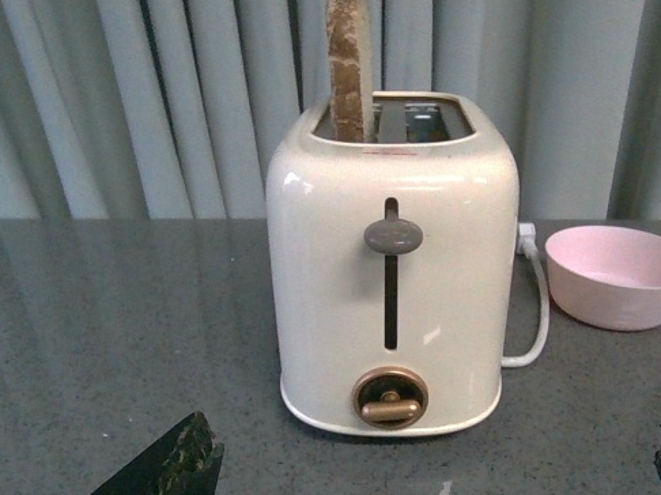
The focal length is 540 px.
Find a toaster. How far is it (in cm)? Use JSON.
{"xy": [393, 230], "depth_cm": 21.6}
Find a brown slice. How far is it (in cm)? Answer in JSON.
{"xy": [347, 15], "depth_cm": 27.9}
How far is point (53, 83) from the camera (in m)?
0.55
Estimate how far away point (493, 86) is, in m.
0.57
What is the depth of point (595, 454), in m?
0.30
